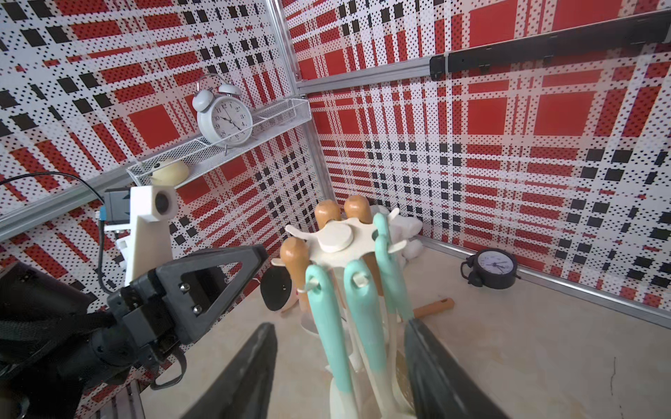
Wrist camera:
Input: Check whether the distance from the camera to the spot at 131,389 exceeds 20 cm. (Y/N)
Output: Y
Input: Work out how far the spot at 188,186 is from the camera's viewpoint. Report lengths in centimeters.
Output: Roughly 59.3 cm.
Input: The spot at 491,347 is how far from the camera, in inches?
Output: Roughly 17.9 in from the viewpoint.
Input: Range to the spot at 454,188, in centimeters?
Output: I'd estimate 61.5 cm.
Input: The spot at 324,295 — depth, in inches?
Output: Depth: 6.0 in.
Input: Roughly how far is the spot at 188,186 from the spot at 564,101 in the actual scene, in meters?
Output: The distance is about 0.794 m.
